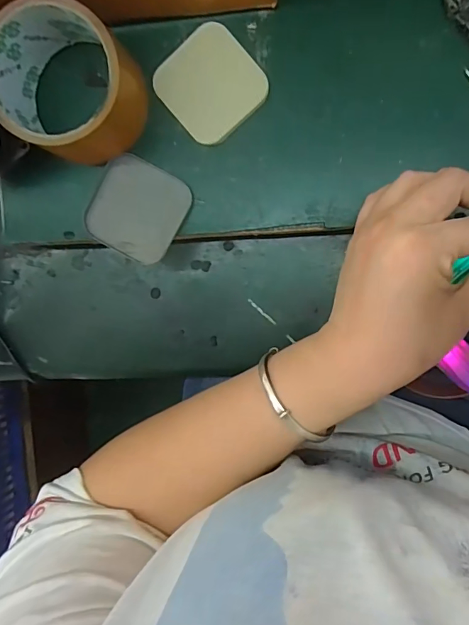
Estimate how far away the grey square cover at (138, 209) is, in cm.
31.2
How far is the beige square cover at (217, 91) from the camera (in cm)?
30.1
